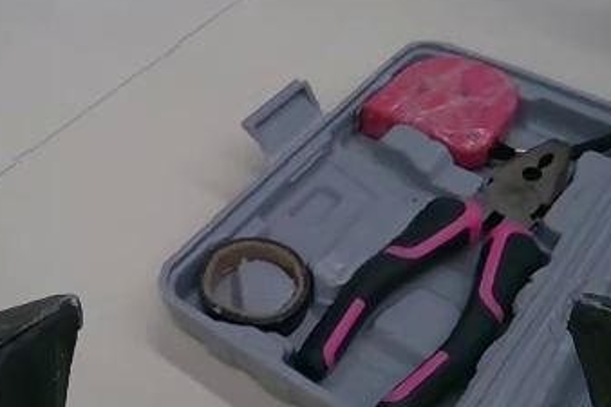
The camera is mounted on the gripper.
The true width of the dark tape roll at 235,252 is 42 mm.
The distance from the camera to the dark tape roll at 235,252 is 272 mm.
